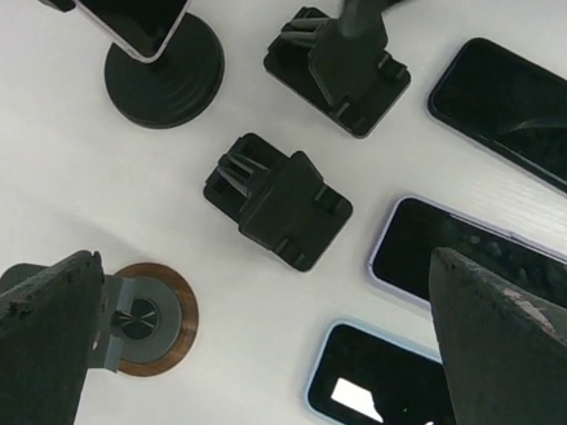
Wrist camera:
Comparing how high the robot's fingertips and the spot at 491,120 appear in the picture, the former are lower.
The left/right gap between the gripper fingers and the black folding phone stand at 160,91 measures 3.7 inches left.
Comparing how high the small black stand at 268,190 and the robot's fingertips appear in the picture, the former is higher.
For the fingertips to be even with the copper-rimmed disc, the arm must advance 5.5 inches.
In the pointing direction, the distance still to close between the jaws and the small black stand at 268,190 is 6.1 inches.
